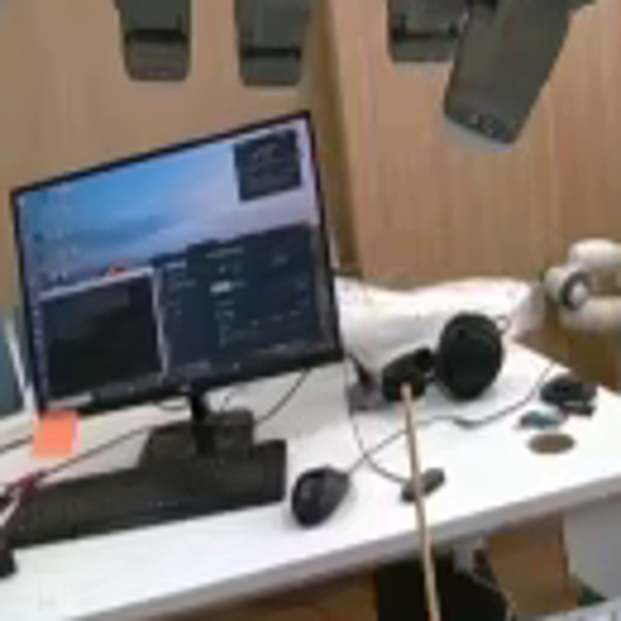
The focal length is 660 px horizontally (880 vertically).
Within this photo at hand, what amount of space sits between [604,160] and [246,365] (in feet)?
7.567

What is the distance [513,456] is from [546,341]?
2.262m

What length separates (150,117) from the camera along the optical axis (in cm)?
275.0

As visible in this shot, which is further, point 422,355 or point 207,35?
point 207,35

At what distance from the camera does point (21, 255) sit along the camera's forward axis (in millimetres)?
1125

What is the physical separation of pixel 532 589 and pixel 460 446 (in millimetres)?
1166

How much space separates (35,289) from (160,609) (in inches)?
22.00

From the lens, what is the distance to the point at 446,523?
814mm

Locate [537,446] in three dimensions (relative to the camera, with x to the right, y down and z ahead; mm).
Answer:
(308, 141, 944)

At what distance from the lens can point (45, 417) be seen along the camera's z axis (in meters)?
1.127

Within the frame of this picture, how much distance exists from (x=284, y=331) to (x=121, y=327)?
0.938 ft

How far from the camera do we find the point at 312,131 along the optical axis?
1.125m

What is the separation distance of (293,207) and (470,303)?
375 mm

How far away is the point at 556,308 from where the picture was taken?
2.873 m

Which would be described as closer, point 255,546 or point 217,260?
point 255,546

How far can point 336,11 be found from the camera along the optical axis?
2.654 metres

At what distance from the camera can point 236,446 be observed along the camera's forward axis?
1.098 m

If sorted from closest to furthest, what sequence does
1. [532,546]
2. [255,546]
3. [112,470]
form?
[255,546], [112,470], [532,546]

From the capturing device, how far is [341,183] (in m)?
2.817

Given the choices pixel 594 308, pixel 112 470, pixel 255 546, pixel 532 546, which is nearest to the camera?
pixel 255 546

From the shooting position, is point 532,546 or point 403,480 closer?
point 403,480

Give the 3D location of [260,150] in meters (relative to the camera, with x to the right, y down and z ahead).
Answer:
(-0.089, -0.208, 1.125)

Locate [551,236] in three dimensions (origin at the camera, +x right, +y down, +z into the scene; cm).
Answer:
(100.9, -23.7, 290.6)
